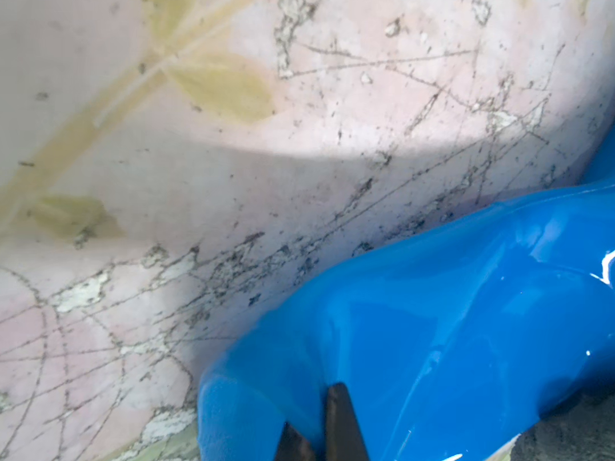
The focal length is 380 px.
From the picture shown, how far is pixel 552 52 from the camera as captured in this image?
158mm

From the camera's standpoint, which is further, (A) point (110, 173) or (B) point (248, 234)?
(B) point (248, 234)

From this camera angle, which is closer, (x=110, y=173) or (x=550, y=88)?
(x=110, y=173)

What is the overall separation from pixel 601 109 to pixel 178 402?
0.243 meters

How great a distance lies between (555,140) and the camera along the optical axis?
18.9 centimetres

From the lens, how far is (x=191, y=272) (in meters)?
0.121

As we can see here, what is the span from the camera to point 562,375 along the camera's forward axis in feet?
0.685

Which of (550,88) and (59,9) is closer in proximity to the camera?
(59,9)

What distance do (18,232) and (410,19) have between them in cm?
12.2

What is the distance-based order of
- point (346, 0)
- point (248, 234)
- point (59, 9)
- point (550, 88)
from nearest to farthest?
point (59, 9) → point (346, 0) → point (248, 234) → point (550, 88)

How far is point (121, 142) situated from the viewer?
0.311 feet

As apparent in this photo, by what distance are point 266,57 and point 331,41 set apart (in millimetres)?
21

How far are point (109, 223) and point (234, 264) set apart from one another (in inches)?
1.55

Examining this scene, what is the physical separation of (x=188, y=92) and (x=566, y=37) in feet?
0.537

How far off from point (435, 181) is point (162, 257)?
108mm

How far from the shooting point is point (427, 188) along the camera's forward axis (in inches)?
6.19

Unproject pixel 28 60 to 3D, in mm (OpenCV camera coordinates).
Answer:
(-58, -33, 79)

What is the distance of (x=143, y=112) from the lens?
3.70 inches

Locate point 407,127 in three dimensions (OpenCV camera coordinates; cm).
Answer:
(3.7, -3.6, 13.7)

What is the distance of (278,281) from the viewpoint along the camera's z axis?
140mm

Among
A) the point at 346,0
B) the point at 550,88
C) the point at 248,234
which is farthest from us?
the point at 550,88

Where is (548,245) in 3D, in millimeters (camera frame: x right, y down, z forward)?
(105, 5, 165)

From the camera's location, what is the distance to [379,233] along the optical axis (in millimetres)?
155
